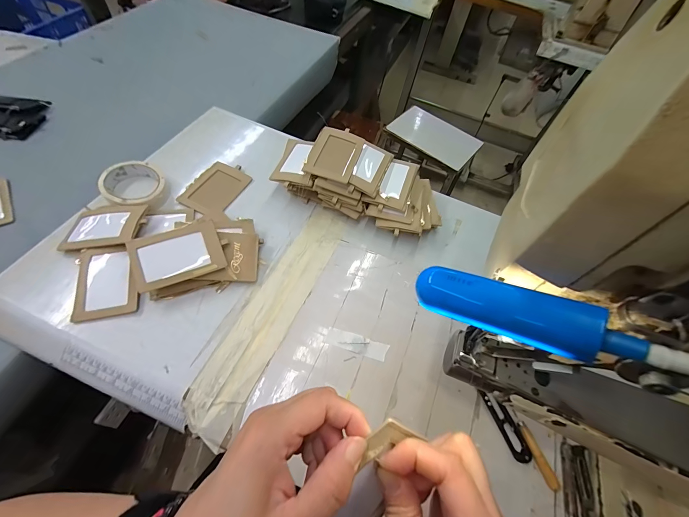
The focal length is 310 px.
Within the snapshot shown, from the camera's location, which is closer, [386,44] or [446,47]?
[386,44]

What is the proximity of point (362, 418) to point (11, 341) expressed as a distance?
1.549 ft

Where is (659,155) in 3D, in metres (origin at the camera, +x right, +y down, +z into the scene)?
(0.091, -0.030, 0.089)

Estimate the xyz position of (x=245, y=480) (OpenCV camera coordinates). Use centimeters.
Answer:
(-5.1, 11.5, 15.9)

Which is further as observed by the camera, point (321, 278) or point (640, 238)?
point (321, 278)

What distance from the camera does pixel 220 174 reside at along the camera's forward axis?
54.1cm

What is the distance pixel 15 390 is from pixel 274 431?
0.451 m

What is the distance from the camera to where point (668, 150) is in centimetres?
8.8

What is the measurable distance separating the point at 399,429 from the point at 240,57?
1.129 metres

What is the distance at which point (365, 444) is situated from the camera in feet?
0.604

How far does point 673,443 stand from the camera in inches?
9.97

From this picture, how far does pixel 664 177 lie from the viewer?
91 millimetres

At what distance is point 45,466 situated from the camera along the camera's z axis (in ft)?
1.745

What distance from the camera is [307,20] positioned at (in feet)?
3.646

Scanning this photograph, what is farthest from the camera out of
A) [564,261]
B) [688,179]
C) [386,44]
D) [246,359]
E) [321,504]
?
[386,44]

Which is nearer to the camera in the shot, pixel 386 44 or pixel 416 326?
pixel 416 326

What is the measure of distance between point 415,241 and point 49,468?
0.747m

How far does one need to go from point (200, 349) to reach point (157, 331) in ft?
0.202

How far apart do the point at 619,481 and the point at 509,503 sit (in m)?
0.128

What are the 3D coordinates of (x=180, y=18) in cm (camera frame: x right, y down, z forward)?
(-49.3, -72.0, 92.6)

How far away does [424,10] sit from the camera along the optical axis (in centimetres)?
109.7

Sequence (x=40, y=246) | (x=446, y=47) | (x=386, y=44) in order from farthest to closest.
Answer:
(x=446, y=47) → (x=386, y=44) → (x=40, y=246)

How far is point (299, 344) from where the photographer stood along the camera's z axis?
1.348 ft
